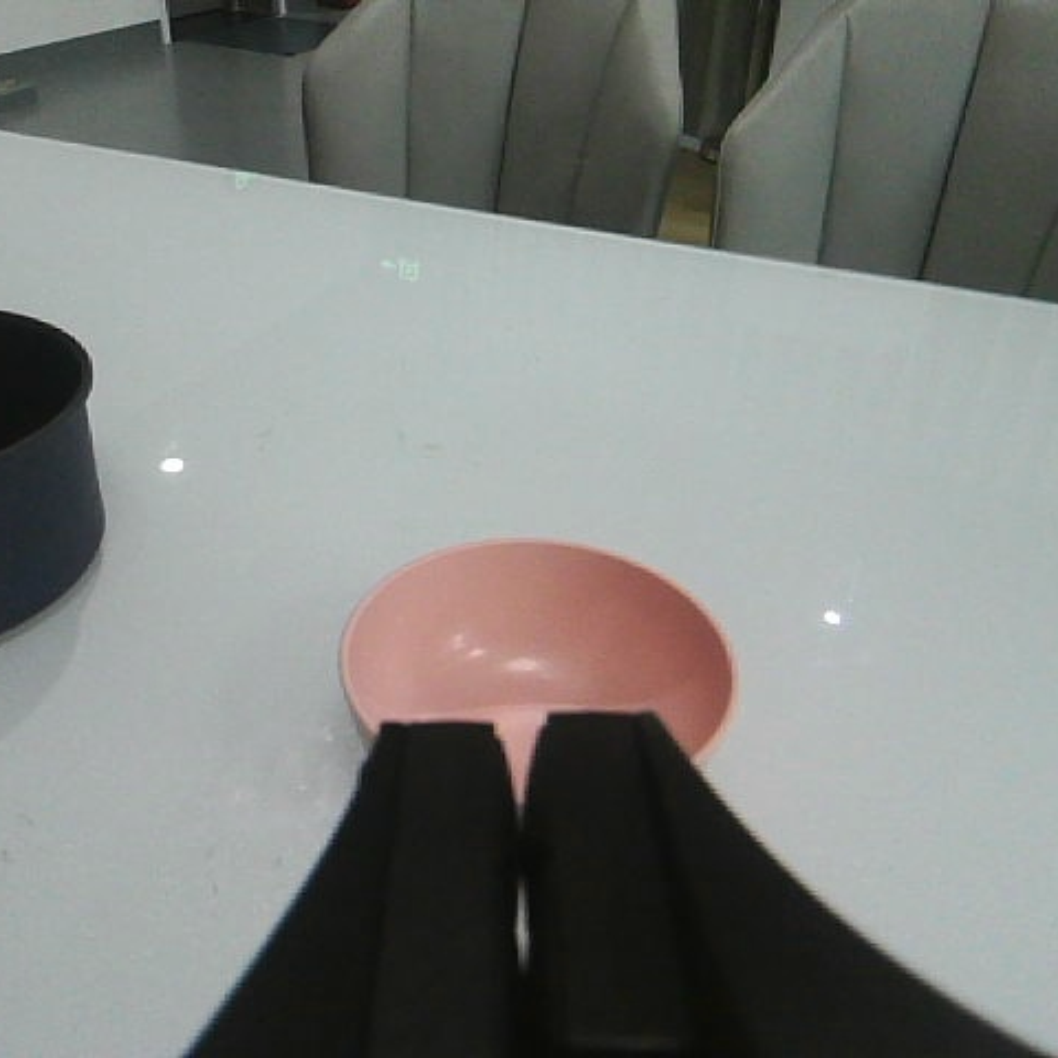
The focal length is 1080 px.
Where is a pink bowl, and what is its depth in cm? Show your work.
Pixel: (508, 633)
Edges: (348, 698), (716, 625)
Apparent span = √((716 - 348)² + (698 - 625)²) = 375 px
True span ≈ 13.1 cm
Depth = focal length × true span / apparent span = 1080 × 13.1 / 375 = 37.7 cm
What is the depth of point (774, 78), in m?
1.194
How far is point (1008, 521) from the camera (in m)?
0.561
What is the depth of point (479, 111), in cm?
137.9
